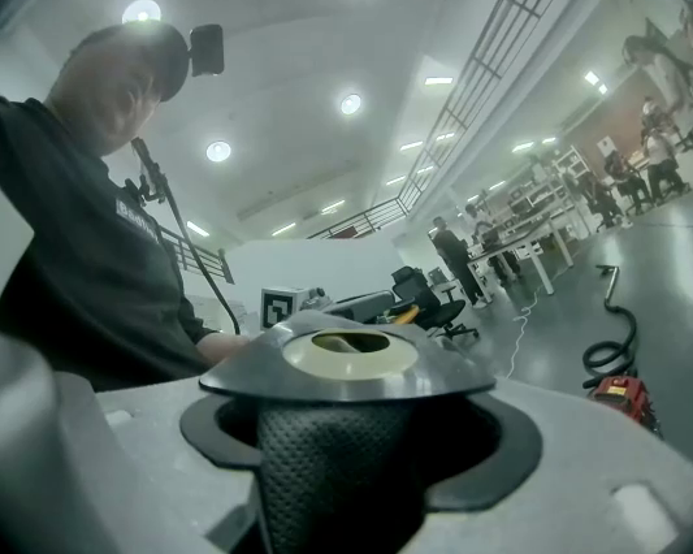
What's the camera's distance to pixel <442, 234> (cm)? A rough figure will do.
That's 305 centimetres.
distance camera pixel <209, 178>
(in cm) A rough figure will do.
It's about 452 centimetres away.
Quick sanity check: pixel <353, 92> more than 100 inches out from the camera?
Yes.
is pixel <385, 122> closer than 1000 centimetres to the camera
Yes.
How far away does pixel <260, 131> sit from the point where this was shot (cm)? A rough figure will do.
397 centimetres, roughly.
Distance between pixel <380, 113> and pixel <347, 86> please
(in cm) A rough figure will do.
Approximately 144 centimetres.
